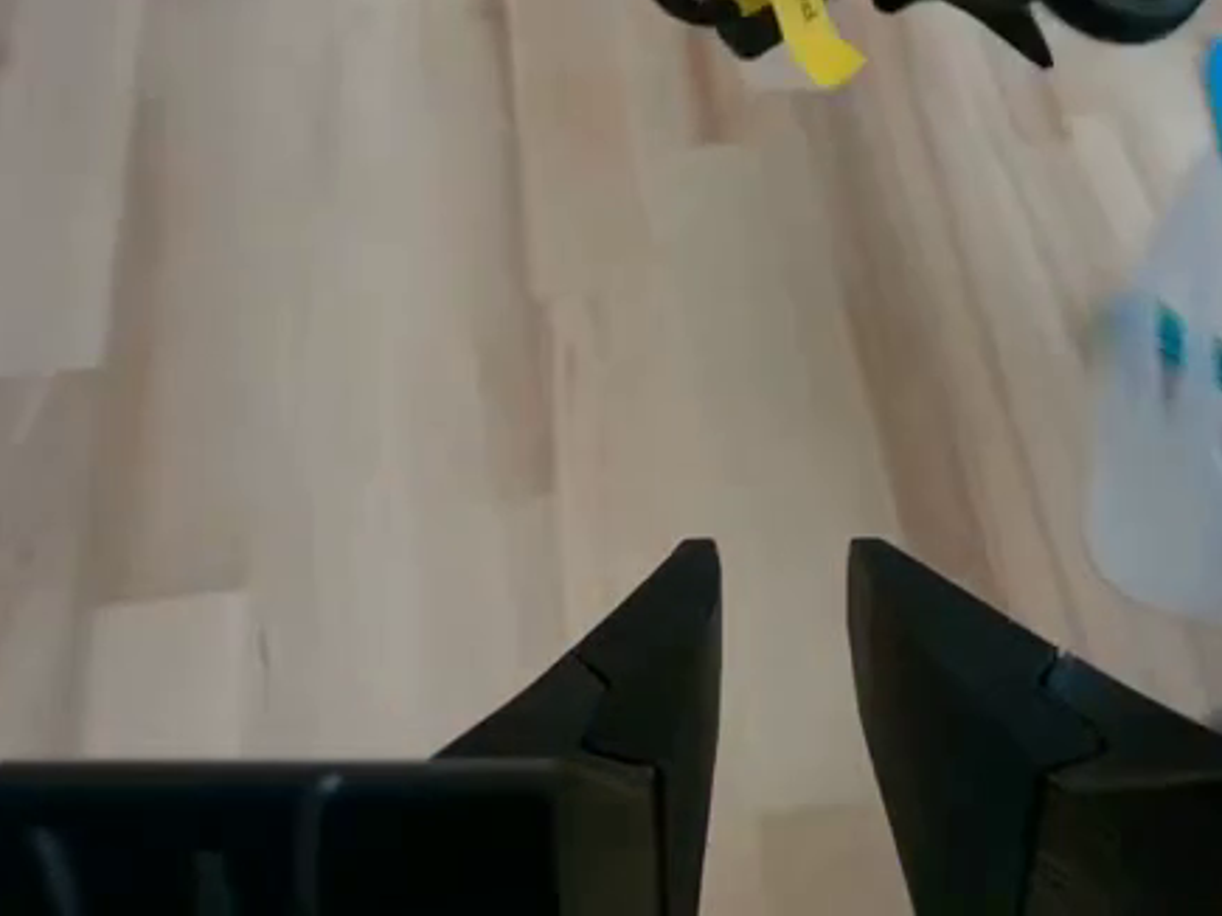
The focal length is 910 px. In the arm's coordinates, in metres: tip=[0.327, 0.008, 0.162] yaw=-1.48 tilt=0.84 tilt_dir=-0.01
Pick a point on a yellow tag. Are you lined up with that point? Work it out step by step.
Yellow tag: at (799, 29)
Going straight down, the gripper lands at: (679, 753)
Gap right in the picture: about 0.021 m
Gap up in the picture: about 0.177 m
Picture right, in the arm's axes = (cos(yaw), sin(yaw)) = (cos(-1.48), sin(-1.48)) = (0.091, -0.996)
Picture up, in the arm's axes = (-sin(yaw), cos(yaw)) = (0.996, 0.091)
Move = gap right * picture right + gap up * picture up = 0.021 * (0.091, -0.996) + 0.177 * (0.996, 0.091) = (0.178, -0.005) m
Goal = tip + move = (0.327, 0.008) + (0.178, -0.005) = (0.505, 0.003) m
Distance to move = sqrt(0.178^2 + (-0.005)^2) = 0.178 m
Lined up (within 0.02 m)? 0.178 >= 0.02, so no
